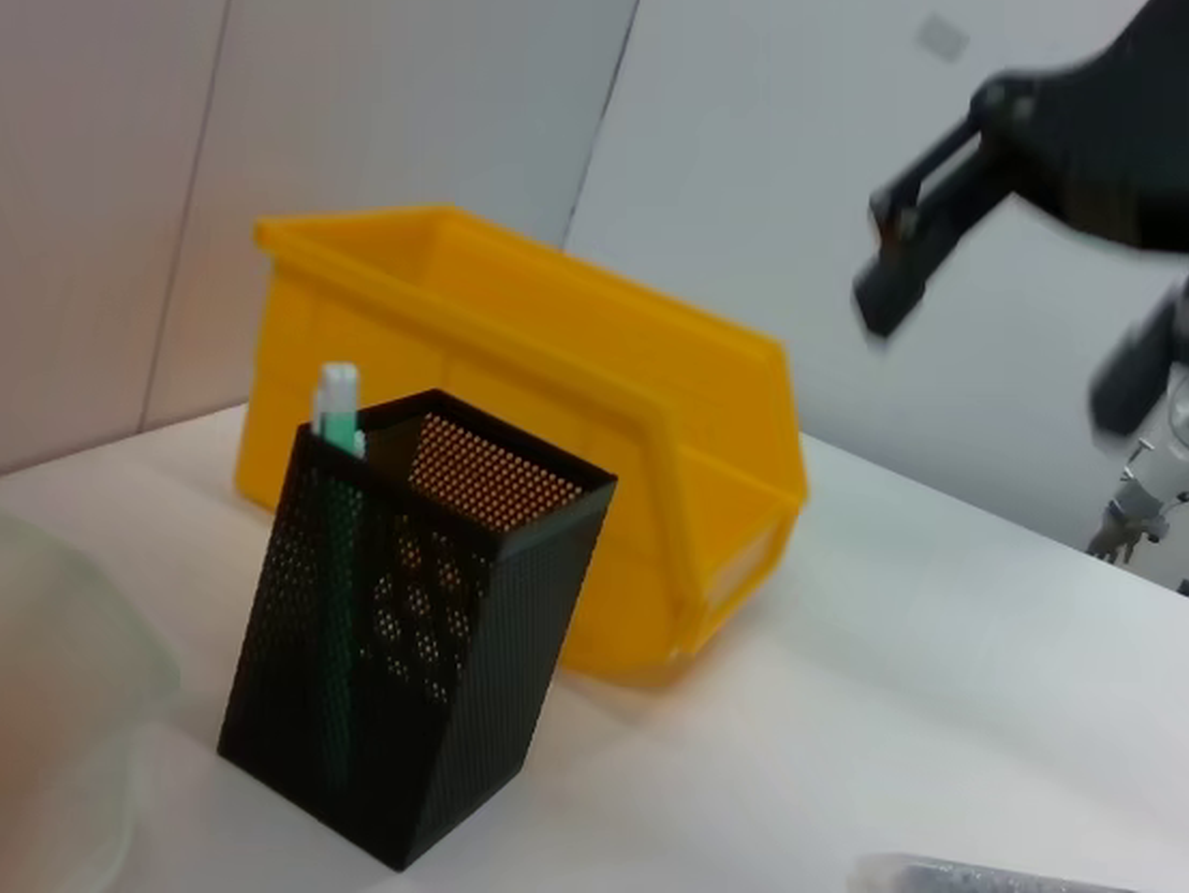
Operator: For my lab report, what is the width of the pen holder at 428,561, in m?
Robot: It measures about 0.095 m.
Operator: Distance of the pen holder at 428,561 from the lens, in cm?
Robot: It's about 35.0 cm away.
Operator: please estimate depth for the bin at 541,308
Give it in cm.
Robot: That's 60.2 cm.
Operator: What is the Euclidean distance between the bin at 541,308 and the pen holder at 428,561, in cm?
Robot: Straight line: 26.6 cm.
